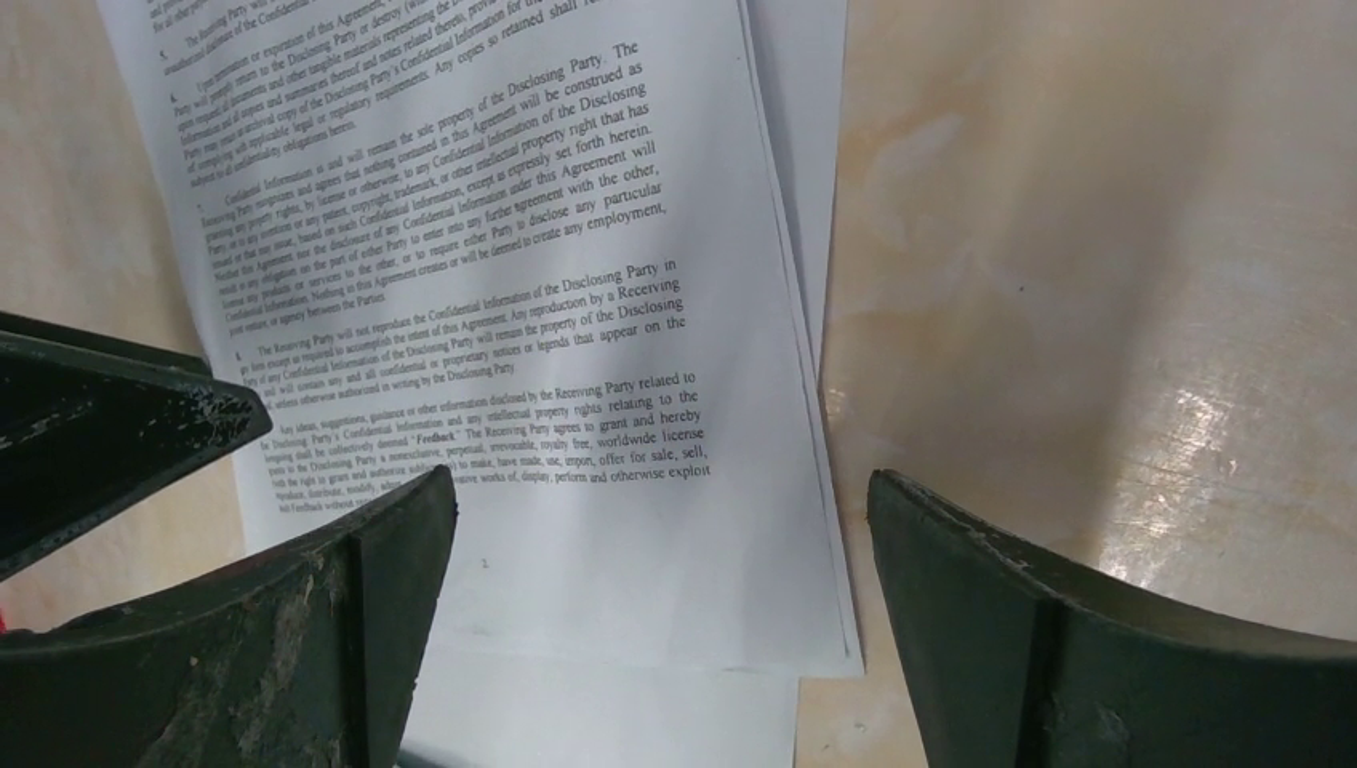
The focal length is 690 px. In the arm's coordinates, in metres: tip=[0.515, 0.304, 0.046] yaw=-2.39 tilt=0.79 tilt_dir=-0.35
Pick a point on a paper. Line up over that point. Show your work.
Paper: pixel (464, 176)
Spot straight below the gripper: (695, 461)
Gap right in the picture ≈ -0.062 m
Gap up in the picture ≈ 0.068 m
Picture right, in the arm's axes = (cos(yaw), sin(yaw)) = (cos(-2.39), sin(-2.39)) = (-0.731, -0.683)
Picture up, in the arm's axes = (-sin(yaw), cos(yaw)) = (0.683, -0.731)
Move = gap right · picture right + gap up · picture up = -0.062 · (-0.731, -0.683) + 0.068 · (0.683, -0.731) = (0.092, -0.007) m
Goal = tip + move = (0.515, 0.304) + (0.092, -0.007) = (0.607, 0.297) m
Length of the move = √(0.092² + (-0.007)²) = 0.092 m
Lined up before the move (within 0.02 m)? 0.092 ≥ 0.02, so no
